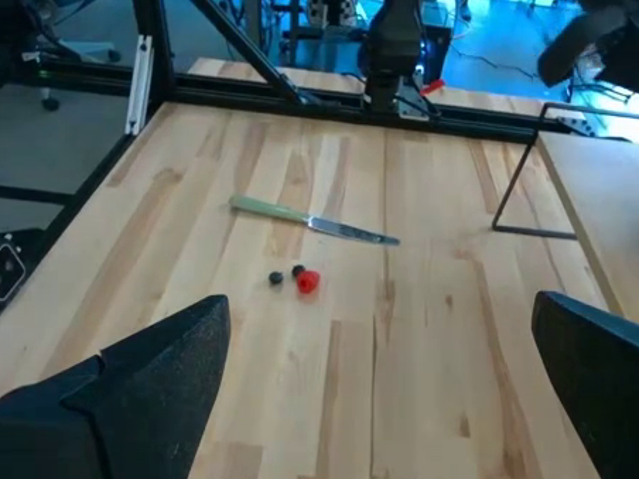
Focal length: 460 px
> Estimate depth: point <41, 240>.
Maybe 528 millimeters.
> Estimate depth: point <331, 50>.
Maybe 2560 millimeters.
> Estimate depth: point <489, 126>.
Maybe 767 millimeters.
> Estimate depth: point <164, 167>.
Maybe 646 millimeters.
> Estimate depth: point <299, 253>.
Maybe 542 millimeters.
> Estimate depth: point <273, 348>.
Maybe 447 millimeters.
